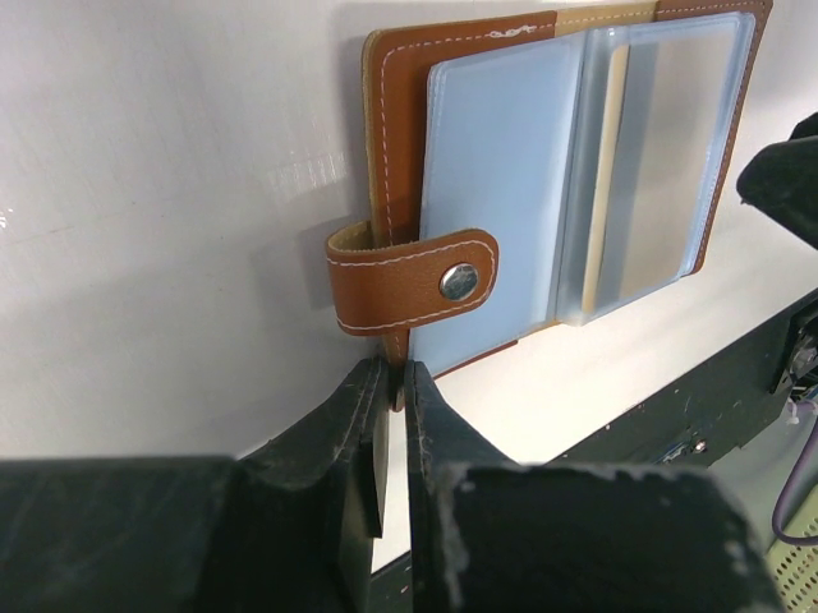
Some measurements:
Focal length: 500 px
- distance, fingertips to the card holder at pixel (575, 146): 8 centimetres.
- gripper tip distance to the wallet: 7 centimetres.
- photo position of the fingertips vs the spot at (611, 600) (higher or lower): Higher.
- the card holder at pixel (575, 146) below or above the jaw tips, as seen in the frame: Above.
